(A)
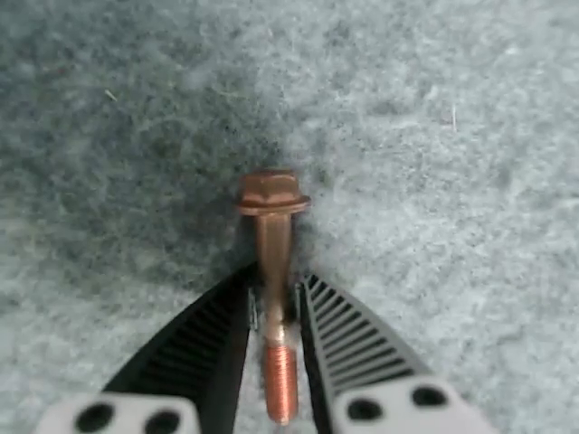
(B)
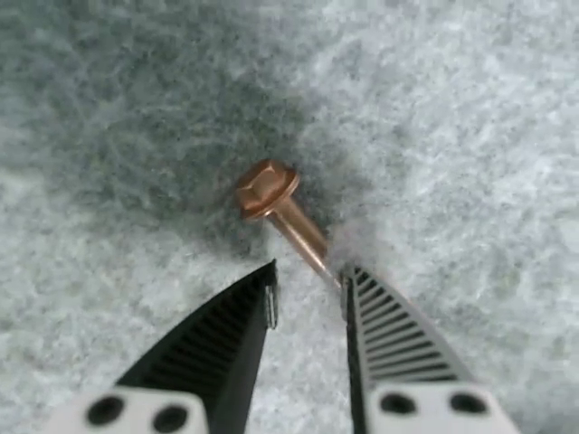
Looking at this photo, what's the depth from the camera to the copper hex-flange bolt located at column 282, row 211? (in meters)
About 0.123 m.
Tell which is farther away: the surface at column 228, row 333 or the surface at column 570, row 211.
The surface at column 570, row 211.
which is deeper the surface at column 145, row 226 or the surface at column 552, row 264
The surface at column 552, row 264.
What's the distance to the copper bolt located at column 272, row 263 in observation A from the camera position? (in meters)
About 0.110 m.
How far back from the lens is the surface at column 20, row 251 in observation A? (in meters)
About 0.109 m.
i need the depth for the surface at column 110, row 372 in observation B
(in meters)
About 0.133 m.
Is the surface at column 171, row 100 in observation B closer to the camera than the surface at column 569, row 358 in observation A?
Yes.
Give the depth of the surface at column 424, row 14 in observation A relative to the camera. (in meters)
About 0.115 m.
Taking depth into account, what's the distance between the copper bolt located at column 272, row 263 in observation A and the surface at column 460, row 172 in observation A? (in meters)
About 0.064 m.
